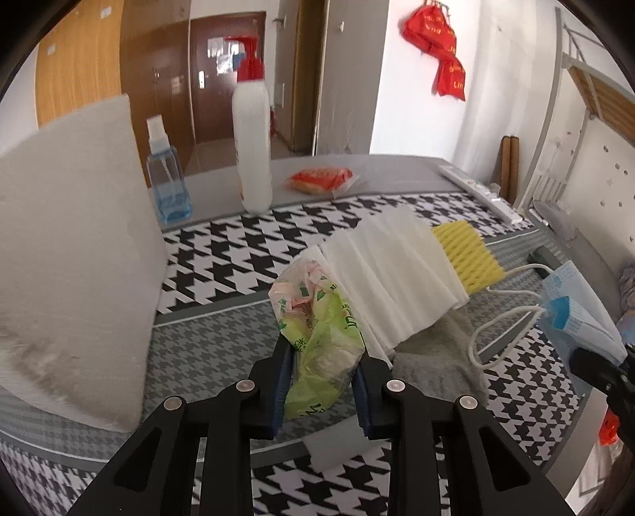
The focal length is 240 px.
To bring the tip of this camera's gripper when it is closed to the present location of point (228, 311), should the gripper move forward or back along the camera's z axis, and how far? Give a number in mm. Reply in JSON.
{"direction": "forward", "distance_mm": 44}

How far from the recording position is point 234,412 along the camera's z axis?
65 millimetres

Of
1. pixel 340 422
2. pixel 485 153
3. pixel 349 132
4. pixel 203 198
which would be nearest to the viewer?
pixel 340 422

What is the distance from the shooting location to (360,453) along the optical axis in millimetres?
110

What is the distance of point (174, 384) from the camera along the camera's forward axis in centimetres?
12.9

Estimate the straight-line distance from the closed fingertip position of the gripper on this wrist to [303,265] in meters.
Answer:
0.042

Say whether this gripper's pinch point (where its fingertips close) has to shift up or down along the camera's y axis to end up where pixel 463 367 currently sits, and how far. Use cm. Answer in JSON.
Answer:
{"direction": "down", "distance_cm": 2.4}

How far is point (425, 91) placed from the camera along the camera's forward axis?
100.2cm

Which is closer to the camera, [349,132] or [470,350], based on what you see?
[470,350]

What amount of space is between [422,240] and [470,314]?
0.082m

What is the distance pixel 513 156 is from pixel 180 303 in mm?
2520

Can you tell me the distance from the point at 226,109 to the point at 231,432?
3786 mm

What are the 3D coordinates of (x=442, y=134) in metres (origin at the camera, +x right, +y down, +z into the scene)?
(0.803, -0.925, 1.254)

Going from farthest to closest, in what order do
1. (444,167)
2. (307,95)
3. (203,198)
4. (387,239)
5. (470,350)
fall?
(307,95) > (444,167) > (203,198) > (387,239) > (470,350)

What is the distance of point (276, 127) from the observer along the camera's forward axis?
2964 millimetres

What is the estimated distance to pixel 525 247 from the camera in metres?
0.272

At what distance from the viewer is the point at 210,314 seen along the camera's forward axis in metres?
0.170

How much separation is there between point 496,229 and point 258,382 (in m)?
0.374

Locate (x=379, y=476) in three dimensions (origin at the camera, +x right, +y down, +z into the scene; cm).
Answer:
(3.4, 11.3, 10.1)

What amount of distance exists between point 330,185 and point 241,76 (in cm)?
16.9

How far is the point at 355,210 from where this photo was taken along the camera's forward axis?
11.03 inches

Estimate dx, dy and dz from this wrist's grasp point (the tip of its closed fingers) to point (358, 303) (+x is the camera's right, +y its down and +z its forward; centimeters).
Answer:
(2.7, -1.6, 3.3)

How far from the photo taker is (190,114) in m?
2.459

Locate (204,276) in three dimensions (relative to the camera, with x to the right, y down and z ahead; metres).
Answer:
(-0.100, 0.000, 0.196)

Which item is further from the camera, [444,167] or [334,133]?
[334,133]

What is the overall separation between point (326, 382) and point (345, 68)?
5.651ft

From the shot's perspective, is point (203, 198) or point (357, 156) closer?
point (203, 198)
